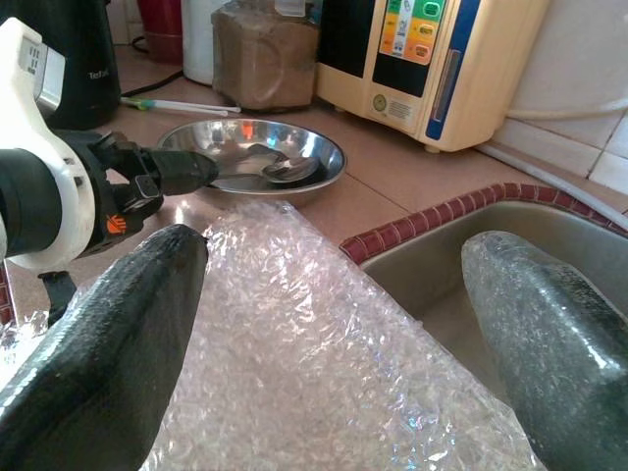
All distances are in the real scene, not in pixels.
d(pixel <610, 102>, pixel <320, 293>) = 44.7 cm
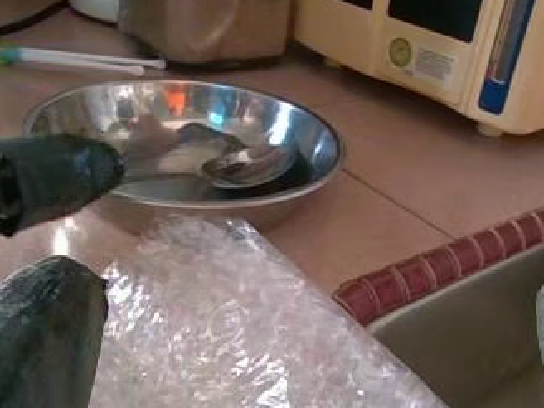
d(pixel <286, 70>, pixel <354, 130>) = 11.9 cm
